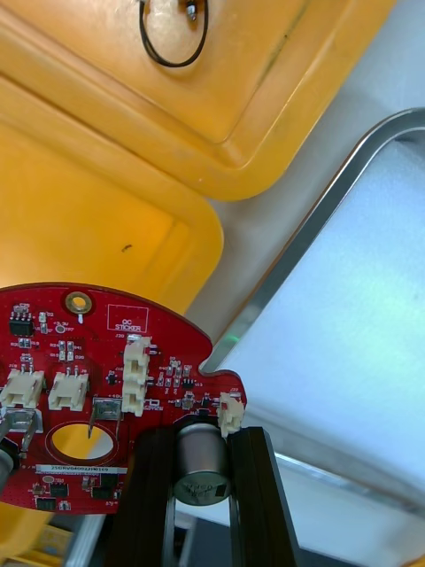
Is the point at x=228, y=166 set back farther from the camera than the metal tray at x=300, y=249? Nope
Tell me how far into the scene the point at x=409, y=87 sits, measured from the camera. About 200 millimeters
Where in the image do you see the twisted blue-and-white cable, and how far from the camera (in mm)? Not in the image
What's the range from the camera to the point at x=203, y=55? About 186 millimeters
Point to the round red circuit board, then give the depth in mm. x=97, y=381, 99 millimeters
